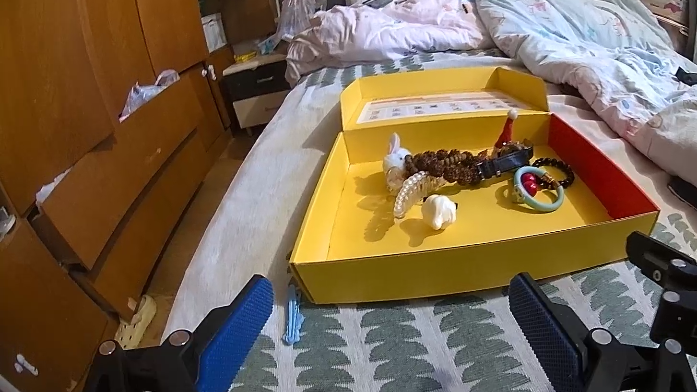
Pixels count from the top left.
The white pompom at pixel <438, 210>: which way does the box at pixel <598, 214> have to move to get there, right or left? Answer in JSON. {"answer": "left"}
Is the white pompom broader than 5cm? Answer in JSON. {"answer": false}
